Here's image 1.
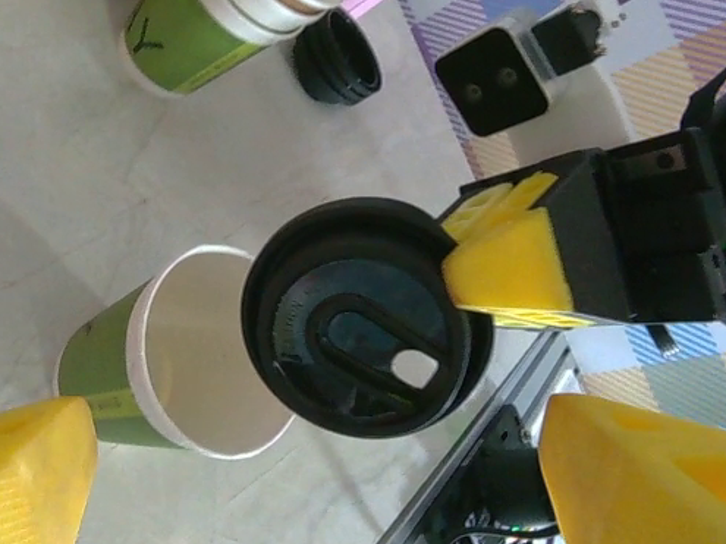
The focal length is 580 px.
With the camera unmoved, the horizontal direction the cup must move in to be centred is right.
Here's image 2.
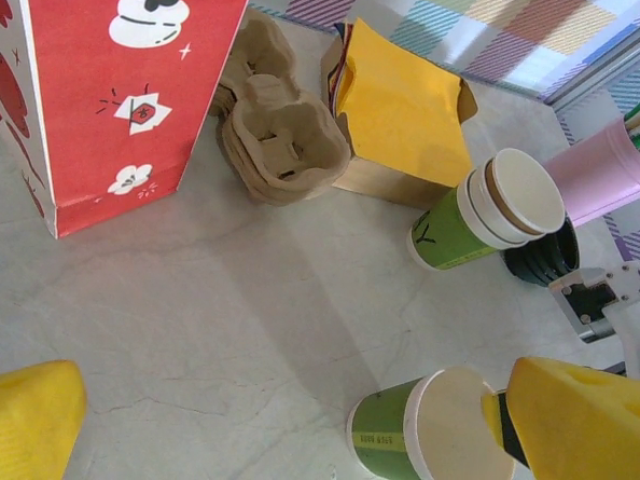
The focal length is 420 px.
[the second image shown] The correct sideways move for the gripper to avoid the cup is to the left.
